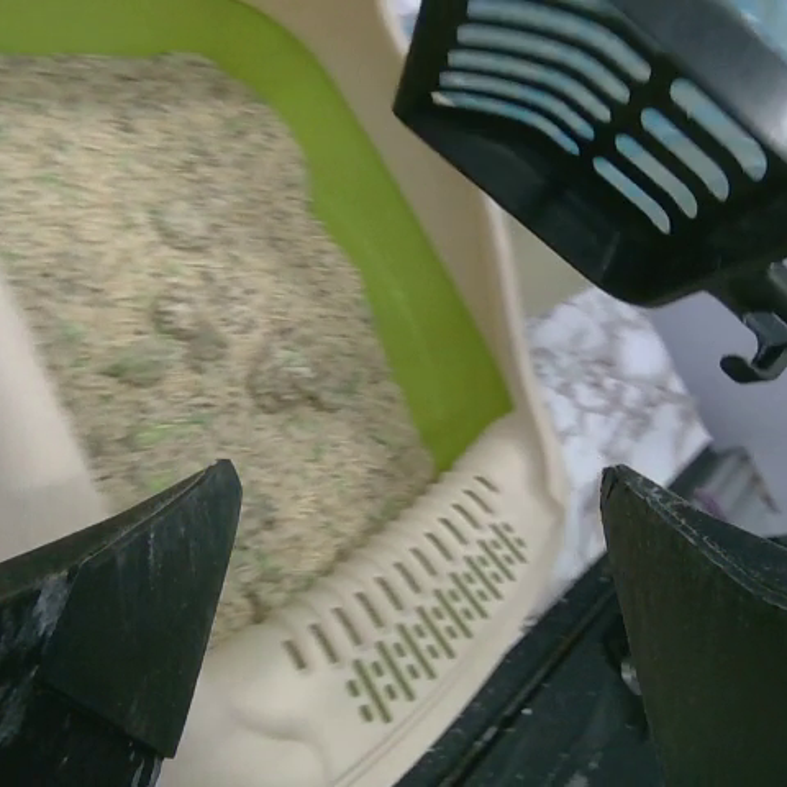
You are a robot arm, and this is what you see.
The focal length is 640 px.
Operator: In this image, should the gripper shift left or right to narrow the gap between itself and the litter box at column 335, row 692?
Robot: Left
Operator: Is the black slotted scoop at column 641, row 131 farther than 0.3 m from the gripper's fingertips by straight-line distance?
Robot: No
